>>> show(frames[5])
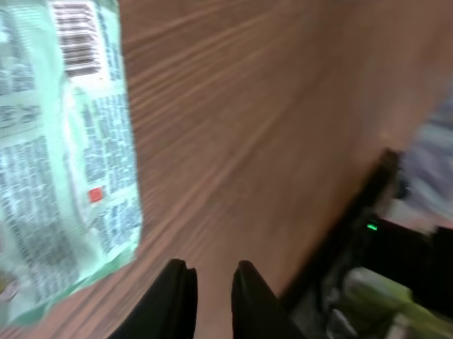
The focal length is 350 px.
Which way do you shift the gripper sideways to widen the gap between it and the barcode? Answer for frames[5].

Right.

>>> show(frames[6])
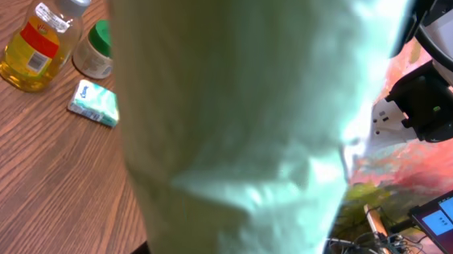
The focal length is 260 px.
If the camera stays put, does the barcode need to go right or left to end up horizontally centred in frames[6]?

Right.

